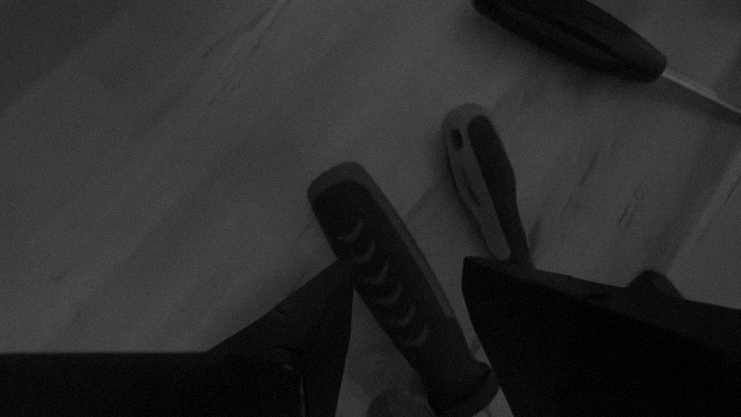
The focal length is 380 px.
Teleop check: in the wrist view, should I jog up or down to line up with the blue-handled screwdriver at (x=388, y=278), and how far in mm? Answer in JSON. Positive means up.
{"up_mm": -22}
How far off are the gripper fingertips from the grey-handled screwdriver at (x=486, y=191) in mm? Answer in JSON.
{"value_mm": 86}
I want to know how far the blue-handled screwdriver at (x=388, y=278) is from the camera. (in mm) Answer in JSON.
{"value_mm": 152}
